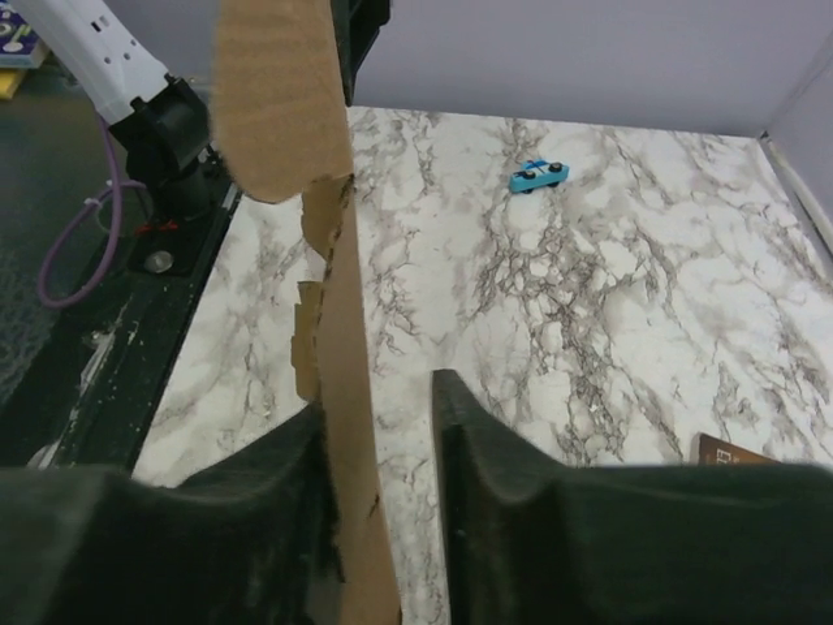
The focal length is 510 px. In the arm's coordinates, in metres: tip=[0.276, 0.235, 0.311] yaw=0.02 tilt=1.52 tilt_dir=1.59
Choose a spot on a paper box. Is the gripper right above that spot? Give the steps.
Paper box: pixel (279, 116)
Going straight down, the gripper lands at: (386, 573)
Gap right in the picture ~ -0.023 m
Gap up in the picture ~ 0.009 m
Picture right, in the arm's axes = (cos(yaw), sin(yaw)) = (cos(0.02), sin(0.02)) = (1.000, 0.020)
Picture up, in the arm's axes = (-sin(yaw), cos(yaw)) = (-0.020, 1.000)
Move = gap right * picture right + gap up * picture up = -0.023 * (1.000, 0.020) + 0.009 * (-0.020, 1.000) = (-0.023, 0.009) m
New position = tip + move = (0.276, 0.235) + (-0.023, 0.009) = (0.253, 0.244) m
Distance to move = sqrt((-0.023)**2 + 0.009**2) = 0.025 m
Lined up (within 0.02 m)? 0.025 >= 0.02, so no
